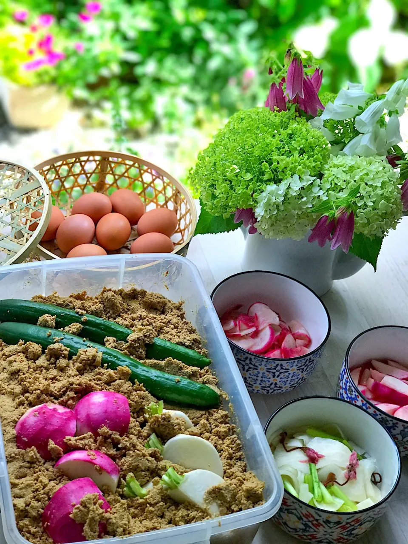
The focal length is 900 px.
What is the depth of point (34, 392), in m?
0.843
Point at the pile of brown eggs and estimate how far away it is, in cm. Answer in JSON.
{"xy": [109, 225], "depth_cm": 105.8}
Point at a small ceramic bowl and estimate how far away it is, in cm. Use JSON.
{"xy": [288, 310], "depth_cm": 99.9}
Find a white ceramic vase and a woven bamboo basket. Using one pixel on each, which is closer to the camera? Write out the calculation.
White ceramic vase: at (299, 260), depth ≈ 100.9 cm
Woven bamboo basket: at (113, 179), depth ≈ 121.7 cm
Comparison: 100.9 < 121.7
Answer: white ceramic vase
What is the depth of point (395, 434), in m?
0.877
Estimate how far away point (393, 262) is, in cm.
115.4
